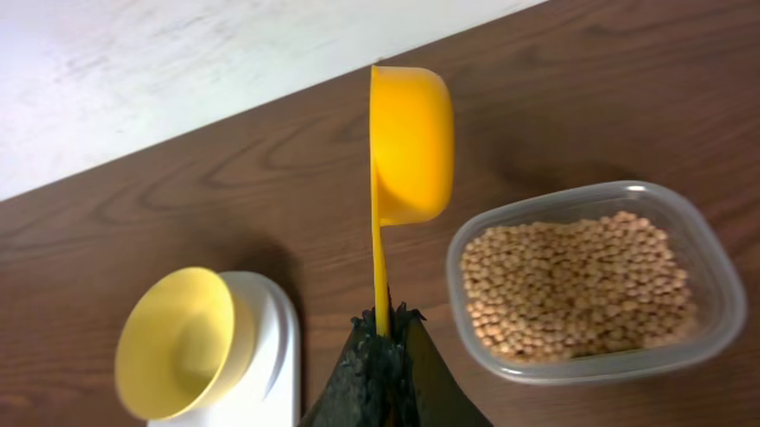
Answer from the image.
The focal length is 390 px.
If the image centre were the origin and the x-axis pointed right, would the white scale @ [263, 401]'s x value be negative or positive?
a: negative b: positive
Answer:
a
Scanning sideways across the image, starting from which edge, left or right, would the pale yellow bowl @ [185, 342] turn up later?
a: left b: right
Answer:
b
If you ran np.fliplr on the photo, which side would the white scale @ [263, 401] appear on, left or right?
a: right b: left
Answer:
a
